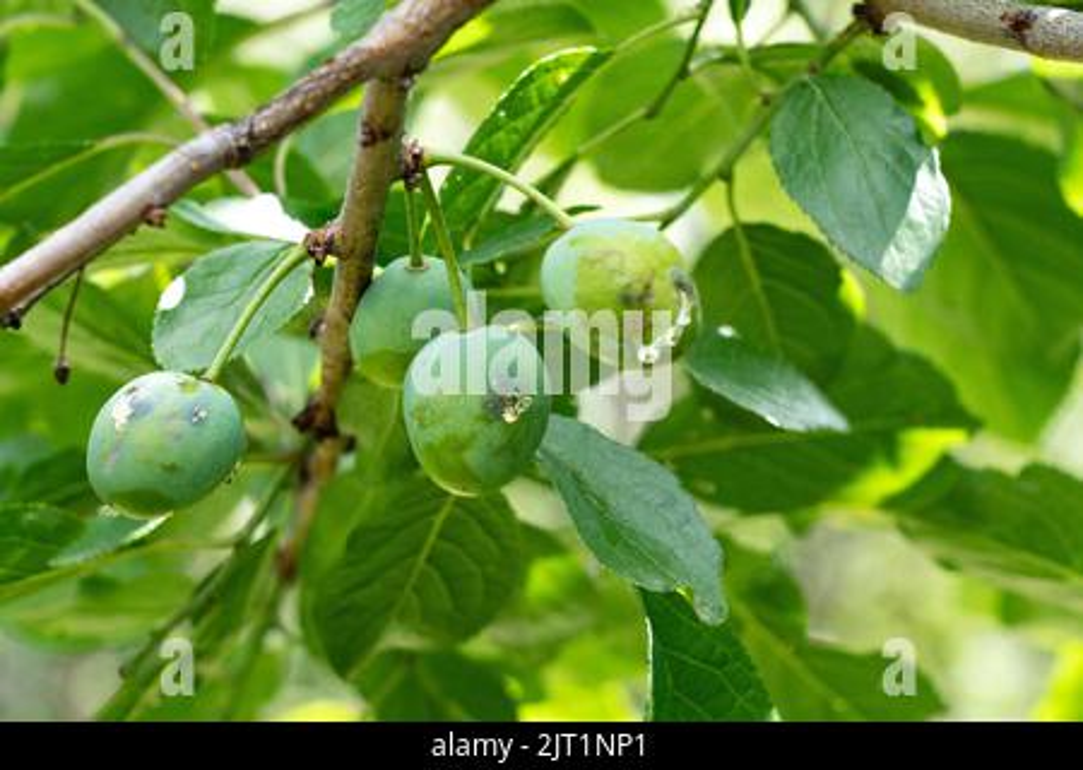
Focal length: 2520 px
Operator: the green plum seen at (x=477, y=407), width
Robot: 1.0 inches
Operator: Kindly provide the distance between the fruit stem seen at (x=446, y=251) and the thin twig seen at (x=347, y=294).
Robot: 1.0 inches
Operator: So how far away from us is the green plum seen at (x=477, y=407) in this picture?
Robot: 14.6 inches
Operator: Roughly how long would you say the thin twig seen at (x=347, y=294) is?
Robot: 3.1 inches
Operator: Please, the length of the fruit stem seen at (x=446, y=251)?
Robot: 1.0 inches
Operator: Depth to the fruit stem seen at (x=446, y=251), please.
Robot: 15.3 inches
